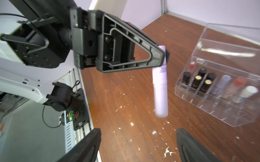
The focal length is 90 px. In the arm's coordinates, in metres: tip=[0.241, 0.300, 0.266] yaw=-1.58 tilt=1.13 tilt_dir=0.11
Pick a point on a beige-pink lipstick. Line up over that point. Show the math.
Beige-pink lipstick: pixel (236, 87)
Spot straight below the gripper: (153, 148)
Offset right in the image ≈ 0.240 m
Offset up in the image ≈ 0.118 m
Image right, in the arm's axes = (cos(yaw), sin(yaw)) = (cos(-1.58), sin(-1.58)) = (-0.009, -1.000)
Image up, in the arm's axes = (-sin(yaw), cos(yaw)) = (1.000, -0.009)
Move = offset right * image right + offset up * image up = 0.240 * (-0.009, -1.000) + 0.118 * (1.000, -0.009) = (0.116, -0.241) m
New position = tip + move = (0.241, 0.300) + (0.116, -0.241) = (0.357, 0.059) m
Distance to move = sqrt(0.116^2 + (-0.241)^2) = 0.267 m
Already lined up (within 0.02 m)? 0.267 >= 0.02, so no
